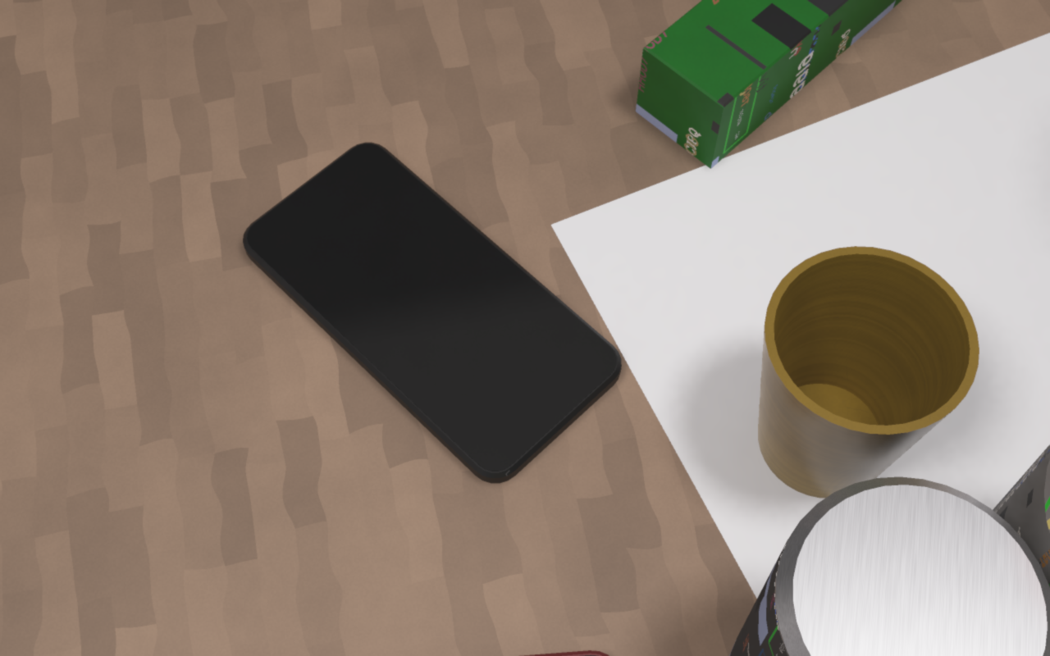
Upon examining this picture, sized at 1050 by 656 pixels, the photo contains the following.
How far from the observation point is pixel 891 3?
579 millimetres

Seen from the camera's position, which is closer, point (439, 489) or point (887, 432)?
point (887, 432)

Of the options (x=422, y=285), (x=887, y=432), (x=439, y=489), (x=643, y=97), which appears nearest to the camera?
(x=887, y=432)

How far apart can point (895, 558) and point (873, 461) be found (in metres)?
0.083

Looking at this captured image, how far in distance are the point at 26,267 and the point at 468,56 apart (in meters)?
0.204

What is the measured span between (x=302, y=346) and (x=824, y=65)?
0.830 feet

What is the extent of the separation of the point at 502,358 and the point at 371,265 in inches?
2.60

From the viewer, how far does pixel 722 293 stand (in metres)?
0.517

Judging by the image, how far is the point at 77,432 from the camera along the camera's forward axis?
1.606 ft

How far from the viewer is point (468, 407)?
1.590 feet

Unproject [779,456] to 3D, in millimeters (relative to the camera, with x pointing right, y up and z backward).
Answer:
(89, -45, -461)

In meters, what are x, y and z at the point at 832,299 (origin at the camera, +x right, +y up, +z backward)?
(0.105, 0.010, -0.451)

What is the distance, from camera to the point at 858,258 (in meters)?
0.434

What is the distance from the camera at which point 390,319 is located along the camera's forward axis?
0.503 meters

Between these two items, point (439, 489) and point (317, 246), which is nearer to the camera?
point (439, 489)

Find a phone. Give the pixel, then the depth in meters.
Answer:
[434,310], 0.504 meters

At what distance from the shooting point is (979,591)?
34.7 centimetres

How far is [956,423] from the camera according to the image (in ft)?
1.608
